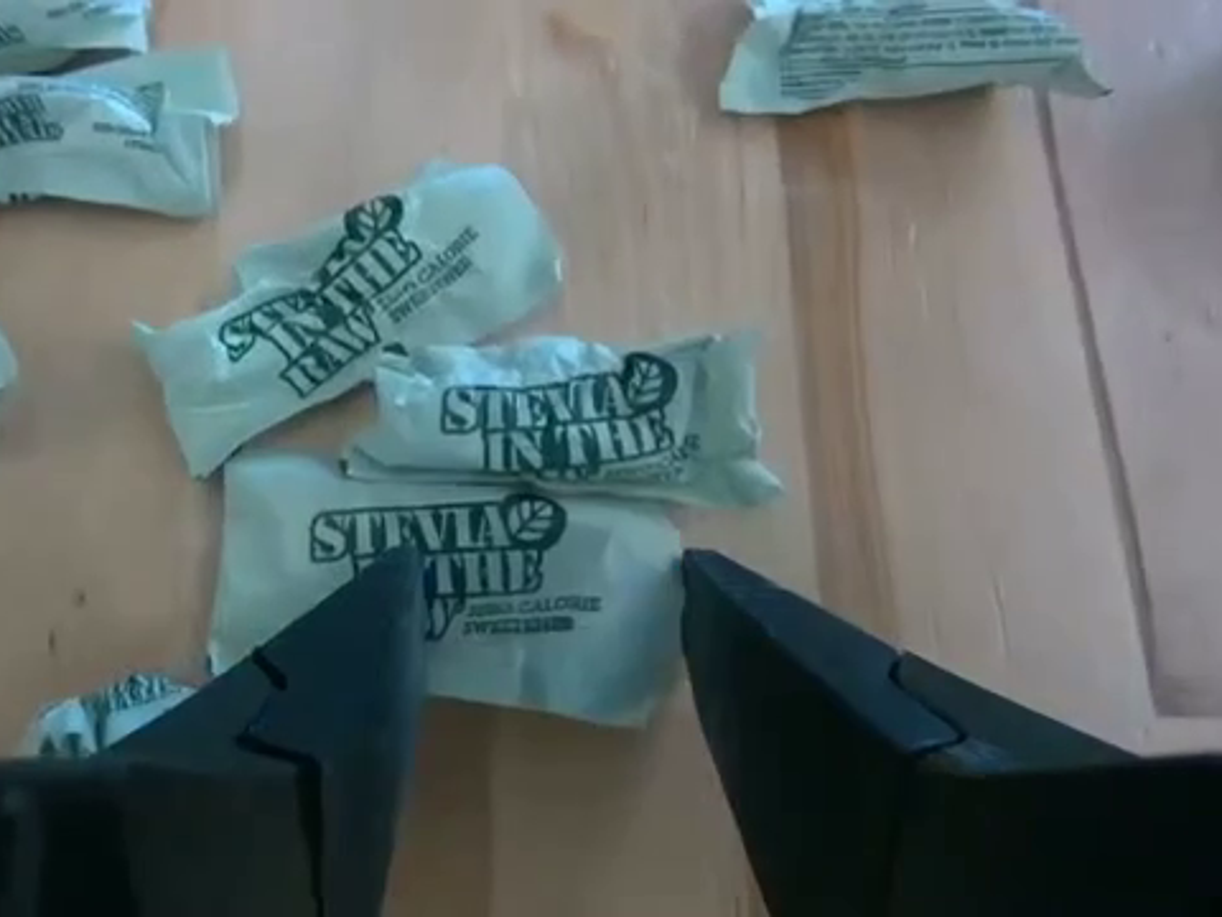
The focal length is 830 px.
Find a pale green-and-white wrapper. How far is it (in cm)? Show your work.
Location: (426, 268)
Edges: (163, 394), (535, 209)
Size in pixels = √((535 − 163)² + (394 − 209)²) = 415 px
True size ≈ 5.8 cm
Depth = focal length × true size / size in pixels = 830 × 5.8 / 415 = 11.6 cm
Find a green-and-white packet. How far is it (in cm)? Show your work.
Location: (551, 576)
Edges: (221, 559), (678, 620)
Size in pixels = √((678 − 221)² + (620 − 559)²) = 461 px
True size ≈ 6.0 cm
Depth = focal length × true size / size in pixels = 830 × 6.0 / 461 = 10.8 cm
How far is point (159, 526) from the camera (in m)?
0.11
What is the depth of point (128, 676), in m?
0.11
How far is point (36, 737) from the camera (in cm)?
9.5
